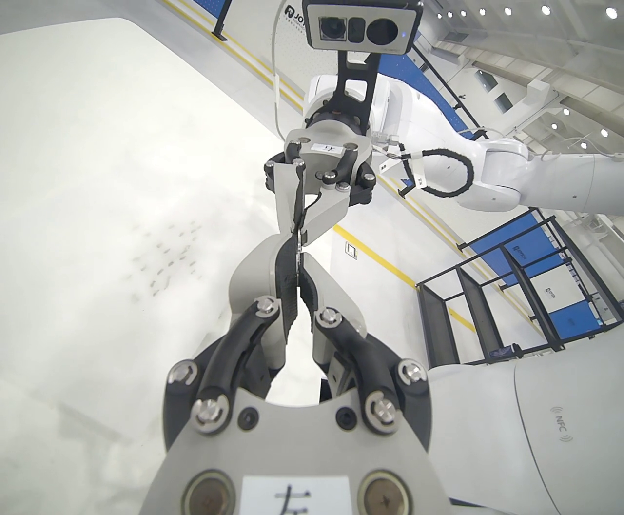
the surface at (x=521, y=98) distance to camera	383 centimetres.
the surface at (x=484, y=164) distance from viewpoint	33 centimetres.
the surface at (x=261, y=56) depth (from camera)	236 centimetres.
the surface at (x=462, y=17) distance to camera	440 centimetres.
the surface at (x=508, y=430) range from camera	26 centimetres.
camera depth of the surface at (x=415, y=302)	211 centimetres.
